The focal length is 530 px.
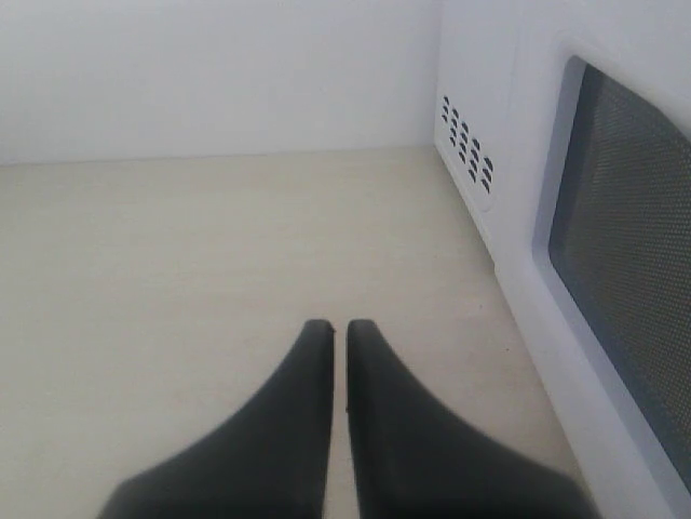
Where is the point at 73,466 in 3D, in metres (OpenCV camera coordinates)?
(-0.159, 0.136, 0.317)

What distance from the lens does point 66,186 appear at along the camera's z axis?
62.9cm

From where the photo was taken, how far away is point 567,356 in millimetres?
300

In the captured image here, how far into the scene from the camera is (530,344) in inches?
14.64

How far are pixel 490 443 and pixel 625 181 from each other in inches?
8.39

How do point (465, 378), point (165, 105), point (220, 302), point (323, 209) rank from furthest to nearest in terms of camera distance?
point (165, 105) > point (323, 209) > point (220, 302) > point (465, 378)

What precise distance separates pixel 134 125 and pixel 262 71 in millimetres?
175

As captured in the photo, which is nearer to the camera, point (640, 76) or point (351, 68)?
point (640, 76)

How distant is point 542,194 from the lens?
1.105 ft

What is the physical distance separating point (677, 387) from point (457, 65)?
381mm

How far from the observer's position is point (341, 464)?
1.013 ft

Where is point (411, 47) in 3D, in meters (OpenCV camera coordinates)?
(0.077, -0.211, 0.599)

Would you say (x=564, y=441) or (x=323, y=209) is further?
(x=323, y=209)

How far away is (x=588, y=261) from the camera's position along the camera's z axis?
0.935 ft

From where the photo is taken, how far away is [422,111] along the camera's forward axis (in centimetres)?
64.3

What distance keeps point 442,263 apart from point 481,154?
3.93 inches

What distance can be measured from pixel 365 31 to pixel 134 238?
1.081 ft

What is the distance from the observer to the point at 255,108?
2.098 feet

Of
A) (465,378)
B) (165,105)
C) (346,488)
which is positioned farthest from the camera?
(165,105)

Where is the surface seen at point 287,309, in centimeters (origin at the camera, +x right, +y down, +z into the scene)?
(-4.5, 6.0, 42.7)

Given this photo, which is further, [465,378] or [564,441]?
[465,378]

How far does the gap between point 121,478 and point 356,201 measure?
34.5 cm

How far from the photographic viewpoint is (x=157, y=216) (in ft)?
1.843
